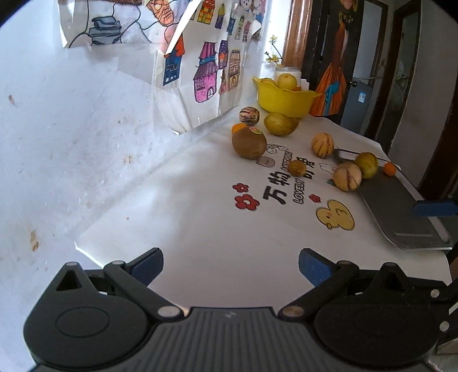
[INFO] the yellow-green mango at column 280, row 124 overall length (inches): 3.0
